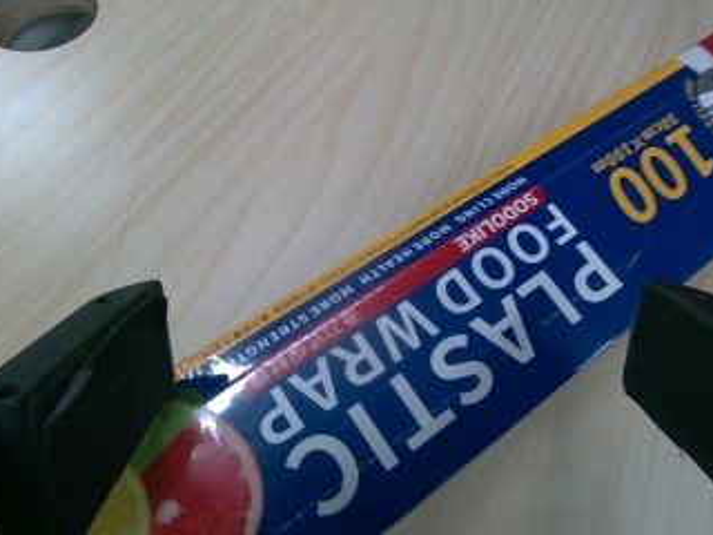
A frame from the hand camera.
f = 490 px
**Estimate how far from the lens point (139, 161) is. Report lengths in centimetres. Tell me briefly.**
I'd say 17.8 cm.

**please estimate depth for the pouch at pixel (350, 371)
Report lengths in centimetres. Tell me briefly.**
No pouch in view, so I can't say.

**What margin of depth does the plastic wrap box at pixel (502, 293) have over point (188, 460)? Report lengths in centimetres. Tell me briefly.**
Approximately 2.8 cm.

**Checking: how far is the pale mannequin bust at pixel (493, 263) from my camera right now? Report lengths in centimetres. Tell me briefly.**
I can't see the pale mannequin bust here.

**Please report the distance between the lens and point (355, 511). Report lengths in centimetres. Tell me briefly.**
Point (355, 511) sits about 9.0 cm away.

